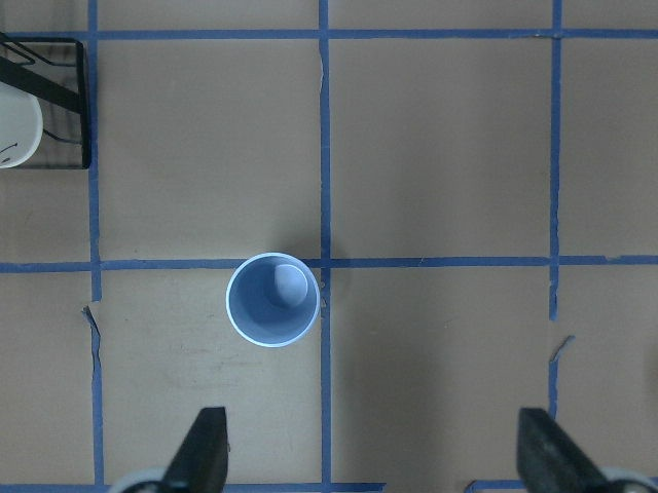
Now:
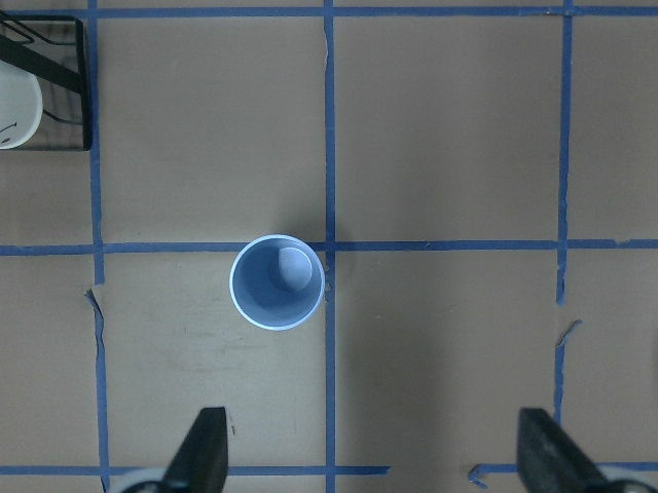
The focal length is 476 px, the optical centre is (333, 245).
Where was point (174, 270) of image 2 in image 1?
[171, 287]
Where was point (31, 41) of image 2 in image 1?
[32, 63]
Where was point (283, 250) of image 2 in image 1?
[279, 267]
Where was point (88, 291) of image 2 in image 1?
[85, 308]
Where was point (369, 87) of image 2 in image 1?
[363, 107]
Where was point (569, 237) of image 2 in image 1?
[560, 254]
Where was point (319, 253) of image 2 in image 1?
[314, 269]
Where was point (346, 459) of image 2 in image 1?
[343, 476]
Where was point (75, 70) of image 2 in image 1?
[75, 90]
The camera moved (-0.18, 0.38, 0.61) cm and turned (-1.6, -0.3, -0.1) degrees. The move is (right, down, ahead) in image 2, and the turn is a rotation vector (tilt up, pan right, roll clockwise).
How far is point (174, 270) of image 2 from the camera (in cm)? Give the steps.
Same point in image 1: (171, 287)
Lens distortion: small
With the camera's turn undone = (171, 287) rotated by (1.6, 0.3, 0.1) degrees = (174, 273)
Disparity in y = 273 - 270 = 3 px, too small to triangulate
Depth by eye ~ 49.5 cm
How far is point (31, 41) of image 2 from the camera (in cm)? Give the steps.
Same point in image 1: (32, 63)
Lens distortion: small
With the camera's turn undone = (32, 63) rotated by (1.6, 0.3, 0.1) degrees = (32, 48)
Disparity in y = 48 - 41 = 7 px, too small to triangulate
Depth by eye ~ 46.6 cm
